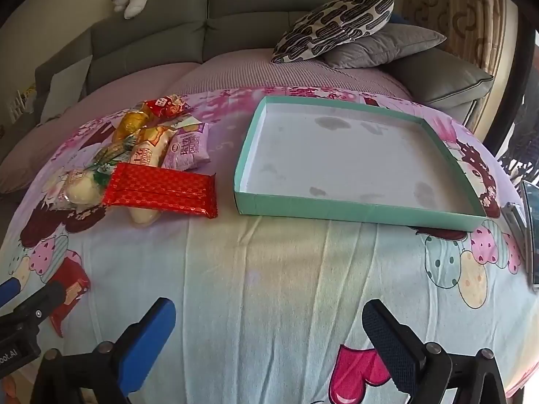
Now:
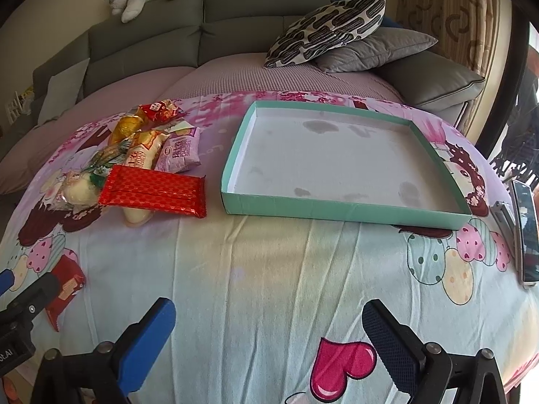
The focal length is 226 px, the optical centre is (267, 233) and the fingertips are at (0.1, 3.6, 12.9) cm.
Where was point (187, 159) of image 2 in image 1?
[196, 156]
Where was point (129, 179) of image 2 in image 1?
[135, 177]
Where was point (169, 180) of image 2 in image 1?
[177, 178]
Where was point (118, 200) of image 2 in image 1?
[124, 199]
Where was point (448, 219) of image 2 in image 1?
[463, 220]
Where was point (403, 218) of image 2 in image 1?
[420, 219]
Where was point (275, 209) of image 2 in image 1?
[291, 210]
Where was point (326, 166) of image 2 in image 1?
[340, 164]
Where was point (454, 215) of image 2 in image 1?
[468, 217]
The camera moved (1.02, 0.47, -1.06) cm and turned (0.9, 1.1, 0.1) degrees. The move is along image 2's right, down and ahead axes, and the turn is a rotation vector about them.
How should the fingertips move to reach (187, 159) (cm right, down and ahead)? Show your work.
Match in image 1: (196, 156)
Lens distortion: small
Without the rotation = (196, 156) rotated by (-0.9, -1.1, -0.1) degrees = (191, 160)
Disparity in x = 191 − 187 = 4 px, too small to triangulate
Depth ≈ 26.0 cm
Right of the camera ≈ -10.0 cm
Down from the camera ≈ -9.4 cm
Offset = (right, down, depth) − fingertips = (-10.0, -9.4, 26.0) − (0.1, 3.6, 12.9) = (-10.1, -13.0, 13.1) cm
Between the fingers? no
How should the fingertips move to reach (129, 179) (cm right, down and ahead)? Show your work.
Match in image 1: (135, 177)
Lens distortion: too large to triangulate
Depth ≈ 21.1 cm
Right of the camera ≈ -15.3 cm
Down from the camera ≈ -6.1 cm
Offset = (right, down, depth) − fingertips = (-15.3, -6.1, 21.1) − (0.1, 3.6, 12.9) = (-15.4, -9.7, 8.2) cm
Between the fingers? no
